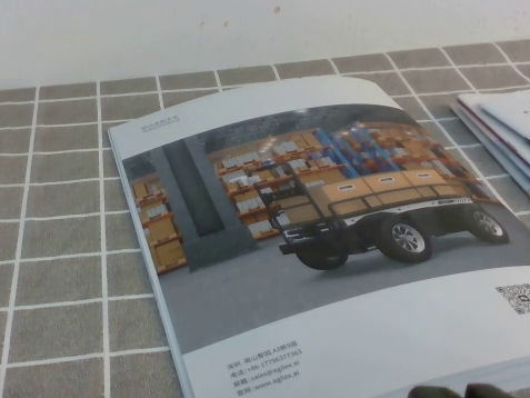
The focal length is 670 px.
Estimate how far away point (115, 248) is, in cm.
38.5
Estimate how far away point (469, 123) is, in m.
0.479
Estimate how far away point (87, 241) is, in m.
0.390
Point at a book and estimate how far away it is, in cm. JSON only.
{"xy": [391, 279], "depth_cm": 32.9}
